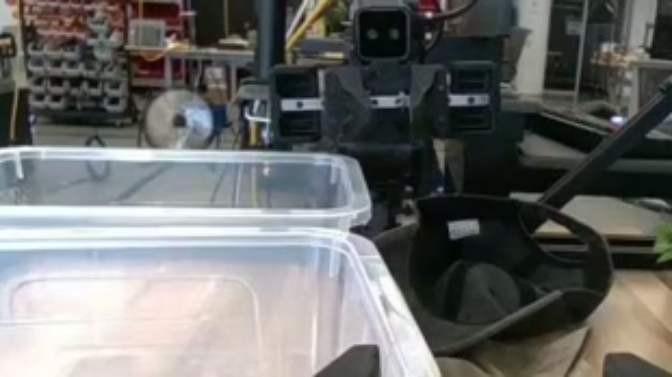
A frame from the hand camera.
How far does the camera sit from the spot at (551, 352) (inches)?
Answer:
I'd say 17.3 in.
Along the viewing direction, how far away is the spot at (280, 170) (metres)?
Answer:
Looks like 0.487 m.
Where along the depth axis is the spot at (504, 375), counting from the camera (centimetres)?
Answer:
The depth is 42.0 cm.
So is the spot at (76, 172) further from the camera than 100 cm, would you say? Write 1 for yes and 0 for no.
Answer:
0
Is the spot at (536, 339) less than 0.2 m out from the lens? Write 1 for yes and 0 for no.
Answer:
0
